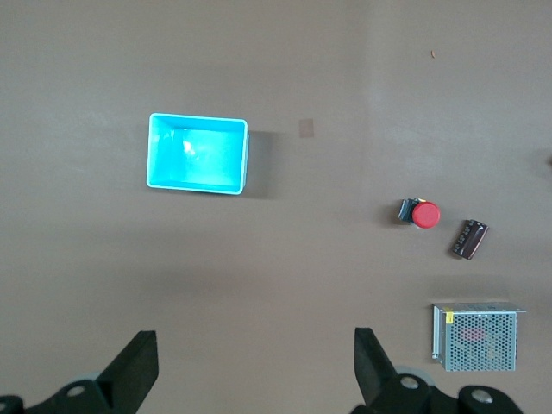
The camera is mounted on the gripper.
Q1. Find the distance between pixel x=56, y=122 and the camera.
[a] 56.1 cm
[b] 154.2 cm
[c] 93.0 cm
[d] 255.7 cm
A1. a

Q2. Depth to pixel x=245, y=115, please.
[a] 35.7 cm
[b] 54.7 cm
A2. b

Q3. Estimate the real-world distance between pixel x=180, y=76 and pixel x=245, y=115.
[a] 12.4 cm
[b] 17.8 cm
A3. a

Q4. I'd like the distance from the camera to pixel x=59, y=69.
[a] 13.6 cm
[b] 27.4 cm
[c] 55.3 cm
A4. c

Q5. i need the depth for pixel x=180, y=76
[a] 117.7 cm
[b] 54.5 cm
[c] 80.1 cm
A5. b

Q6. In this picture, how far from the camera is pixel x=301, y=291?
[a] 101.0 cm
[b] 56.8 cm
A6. b

